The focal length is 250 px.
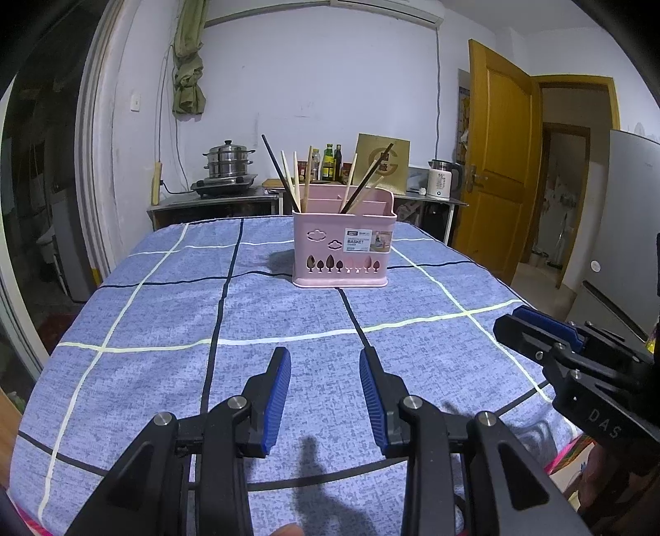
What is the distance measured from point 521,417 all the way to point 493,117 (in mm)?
1827

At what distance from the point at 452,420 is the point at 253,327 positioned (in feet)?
0.807

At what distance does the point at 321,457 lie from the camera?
15.5 cm

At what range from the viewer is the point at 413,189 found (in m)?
1.493

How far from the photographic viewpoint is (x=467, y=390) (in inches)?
8.20

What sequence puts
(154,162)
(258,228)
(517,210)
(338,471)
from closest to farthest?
(338,471), (258,228), (154,162), (517,210)

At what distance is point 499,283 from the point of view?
0.410m

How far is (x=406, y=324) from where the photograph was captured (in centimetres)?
30.0

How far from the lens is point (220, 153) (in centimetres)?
116.0

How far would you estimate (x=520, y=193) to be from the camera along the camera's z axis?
56.18 inches

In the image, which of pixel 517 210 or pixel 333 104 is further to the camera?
pixel 517 210

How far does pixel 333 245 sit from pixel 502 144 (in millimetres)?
1752

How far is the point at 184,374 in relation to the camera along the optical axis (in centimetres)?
20.8

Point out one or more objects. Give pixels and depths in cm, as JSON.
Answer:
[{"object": "pink plastic basket", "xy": [342, 252], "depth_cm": 35.7}, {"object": "blue checked cloth", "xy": [206, 330], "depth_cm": 26.6}, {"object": "steel steamer pot", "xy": [227, 163], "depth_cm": 120.1}]

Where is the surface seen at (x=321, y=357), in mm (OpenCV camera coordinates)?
(-6, 69, 248)

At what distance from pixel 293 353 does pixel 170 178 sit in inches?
61.45

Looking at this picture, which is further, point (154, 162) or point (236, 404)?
point (154, 162)

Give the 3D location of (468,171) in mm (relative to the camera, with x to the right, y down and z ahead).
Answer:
(894, -743, 1303)
